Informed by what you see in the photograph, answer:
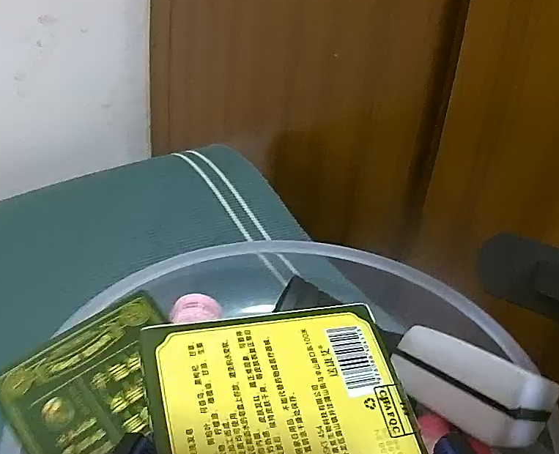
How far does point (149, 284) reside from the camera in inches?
7.94

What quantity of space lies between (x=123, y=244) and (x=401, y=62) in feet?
0.604

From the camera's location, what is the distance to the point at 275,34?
328 millimetres

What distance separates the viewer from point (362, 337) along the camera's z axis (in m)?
0.107

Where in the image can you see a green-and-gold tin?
[67,388]

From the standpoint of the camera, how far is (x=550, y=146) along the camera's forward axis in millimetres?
192

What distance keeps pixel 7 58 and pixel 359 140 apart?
40.9cm

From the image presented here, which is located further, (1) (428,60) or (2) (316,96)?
(2) (316,96)

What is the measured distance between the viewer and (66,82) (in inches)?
19.32

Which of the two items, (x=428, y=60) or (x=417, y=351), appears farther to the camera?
(x=428, y=60)

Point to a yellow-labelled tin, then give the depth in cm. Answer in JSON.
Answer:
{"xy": [287, 432], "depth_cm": 9.0}

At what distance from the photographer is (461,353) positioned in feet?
0.408

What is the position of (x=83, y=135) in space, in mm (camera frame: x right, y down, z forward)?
(-245, -124, 534)

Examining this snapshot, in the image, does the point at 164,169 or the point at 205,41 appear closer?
the point at 164,169

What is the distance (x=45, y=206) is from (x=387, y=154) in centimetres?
20.8

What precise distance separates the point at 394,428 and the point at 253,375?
0.034 metres

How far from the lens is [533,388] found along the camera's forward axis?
0.113 metres

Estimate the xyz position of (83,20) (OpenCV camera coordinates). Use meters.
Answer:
(-0.227, -0.254, 0.468)

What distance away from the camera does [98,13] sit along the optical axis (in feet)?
1.556
